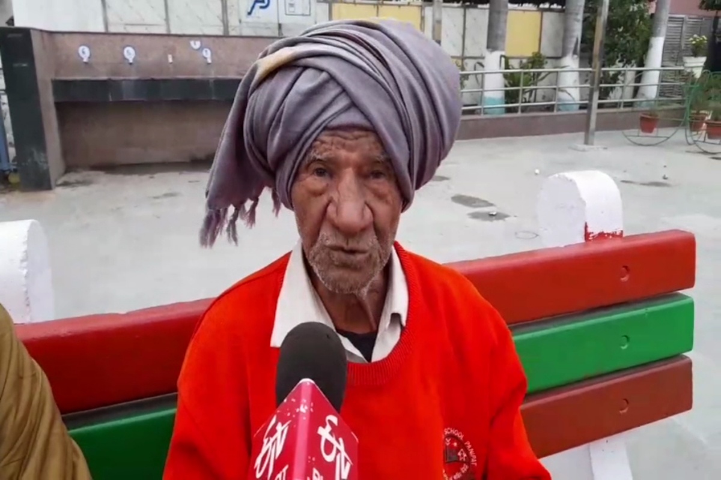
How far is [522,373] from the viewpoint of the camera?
1375 millimetres

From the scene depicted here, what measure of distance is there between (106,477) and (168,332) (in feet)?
1.03

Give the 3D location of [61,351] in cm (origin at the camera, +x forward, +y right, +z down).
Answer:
(130, -57, 21)

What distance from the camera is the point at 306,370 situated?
799 mm

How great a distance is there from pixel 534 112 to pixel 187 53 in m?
6.61

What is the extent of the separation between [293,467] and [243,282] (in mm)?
727

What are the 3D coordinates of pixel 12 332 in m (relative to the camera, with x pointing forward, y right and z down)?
(1.12, -0.57, 0.15)

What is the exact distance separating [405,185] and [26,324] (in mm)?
804

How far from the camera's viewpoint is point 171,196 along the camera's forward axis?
6.77m

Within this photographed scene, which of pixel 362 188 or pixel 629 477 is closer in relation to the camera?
pixel 362 188

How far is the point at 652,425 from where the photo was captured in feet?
9.11

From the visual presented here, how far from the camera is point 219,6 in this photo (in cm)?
1130

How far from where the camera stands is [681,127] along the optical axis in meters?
12.0

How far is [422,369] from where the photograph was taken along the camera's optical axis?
1.23 meters

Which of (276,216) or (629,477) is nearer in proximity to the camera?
(276,216)

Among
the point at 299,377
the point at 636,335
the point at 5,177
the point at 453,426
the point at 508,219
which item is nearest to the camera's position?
the point at 299,377

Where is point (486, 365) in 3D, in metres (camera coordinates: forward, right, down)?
(1.32, 0.24, 0.24)

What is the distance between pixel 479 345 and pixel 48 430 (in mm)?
779

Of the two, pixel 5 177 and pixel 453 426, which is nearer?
pixel 453 426

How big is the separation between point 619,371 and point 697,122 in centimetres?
1053

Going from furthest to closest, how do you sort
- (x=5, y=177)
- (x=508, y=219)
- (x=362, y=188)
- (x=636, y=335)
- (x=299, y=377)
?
(x=5, y=177), (x=508, y=219), (x=636, y=335), (x=362, y=188), (x=299, y=377)

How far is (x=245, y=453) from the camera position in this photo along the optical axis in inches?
45.7

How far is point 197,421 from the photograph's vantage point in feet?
3.68
